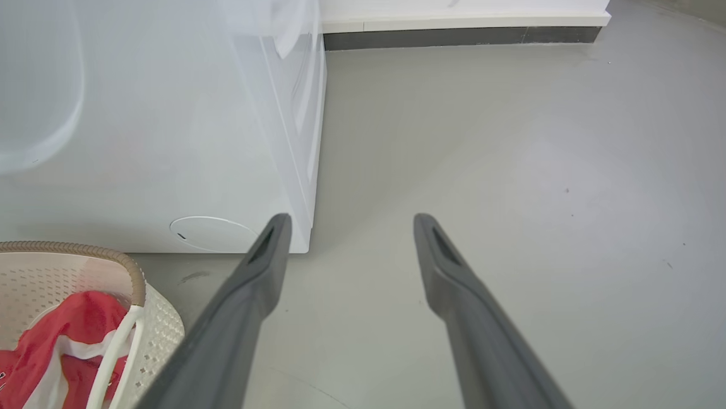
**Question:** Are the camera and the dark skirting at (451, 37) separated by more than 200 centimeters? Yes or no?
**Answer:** No

